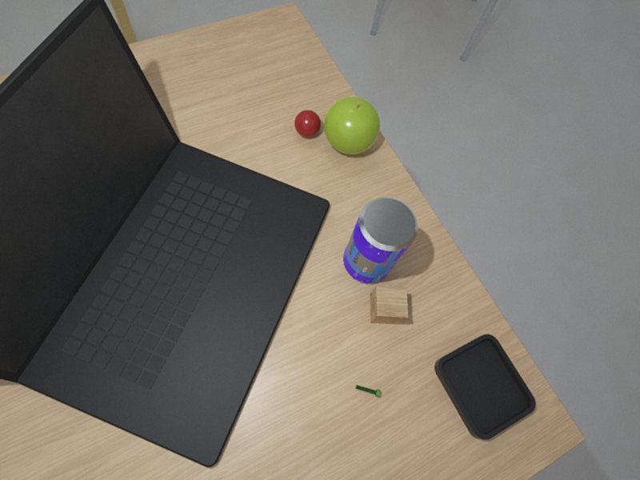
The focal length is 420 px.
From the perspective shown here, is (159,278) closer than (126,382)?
No

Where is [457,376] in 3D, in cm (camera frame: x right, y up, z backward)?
(16.9, -16.8, -51.7)

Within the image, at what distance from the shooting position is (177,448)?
17.59 inches

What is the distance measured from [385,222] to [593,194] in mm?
1387

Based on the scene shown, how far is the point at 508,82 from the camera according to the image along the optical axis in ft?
5.523

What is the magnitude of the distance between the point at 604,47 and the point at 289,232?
1.980 meters

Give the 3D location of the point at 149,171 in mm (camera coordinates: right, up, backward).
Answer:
(-227, 91, -559)

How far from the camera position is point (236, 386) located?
478mm

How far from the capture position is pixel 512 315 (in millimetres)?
1281

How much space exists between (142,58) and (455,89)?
4.251ft

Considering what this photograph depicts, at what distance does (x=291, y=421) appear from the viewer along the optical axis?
48.0 cm

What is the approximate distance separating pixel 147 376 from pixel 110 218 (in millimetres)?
196

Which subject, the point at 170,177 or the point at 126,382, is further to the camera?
the point at 170,177

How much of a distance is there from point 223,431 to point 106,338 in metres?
0.173

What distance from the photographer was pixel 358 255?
0.493 m

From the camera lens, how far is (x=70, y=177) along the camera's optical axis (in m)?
0.444

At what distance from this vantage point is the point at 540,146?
1566 mm

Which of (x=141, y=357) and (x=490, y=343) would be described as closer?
(x=141, y=357)

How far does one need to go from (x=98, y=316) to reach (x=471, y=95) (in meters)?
1.563

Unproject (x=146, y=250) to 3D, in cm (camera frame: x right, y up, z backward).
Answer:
(-21.9, -1.4, -53.0)

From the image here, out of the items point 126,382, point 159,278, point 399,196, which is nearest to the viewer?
point 126,382

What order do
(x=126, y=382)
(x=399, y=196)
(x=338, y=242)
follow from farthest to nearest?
(x=399, y=196) → (x=338, y=242) → (x=126, y=382)

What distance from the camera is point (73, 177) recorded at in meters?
0.446
